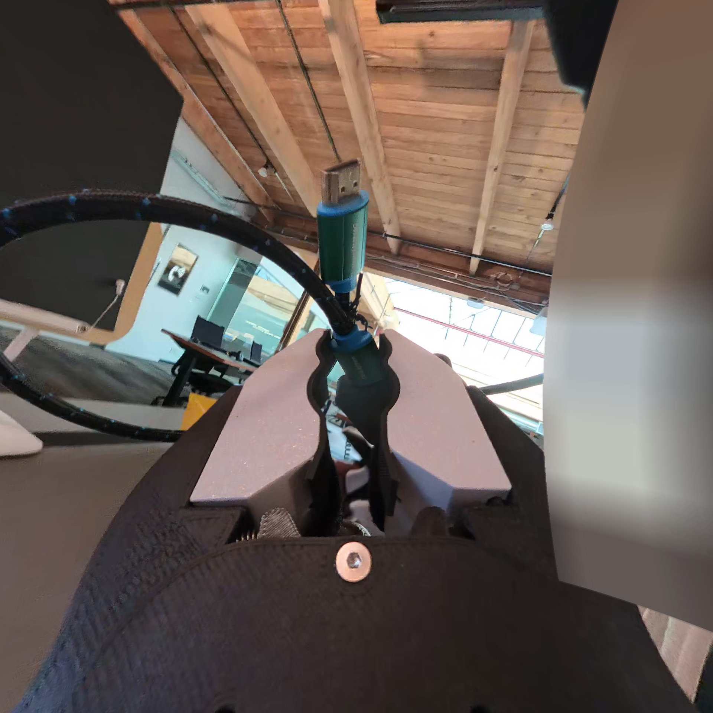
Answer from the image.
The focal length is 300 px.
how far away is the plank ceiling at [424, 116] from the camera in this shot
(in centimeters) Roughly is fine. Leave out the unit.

271

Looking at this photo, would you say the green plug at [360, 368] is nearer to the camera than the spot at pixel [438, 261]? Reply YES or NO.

YES

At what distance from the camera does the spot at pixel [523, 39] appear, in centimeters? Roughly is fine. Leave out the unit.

172

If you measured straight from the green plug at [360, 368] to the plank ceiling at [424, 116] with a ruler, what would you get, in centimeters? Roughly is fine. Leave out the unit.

343

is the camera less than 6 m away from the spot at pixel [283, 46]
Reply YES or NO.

YES

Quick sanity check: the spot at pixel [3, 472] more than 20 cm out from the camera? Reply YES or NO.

YES

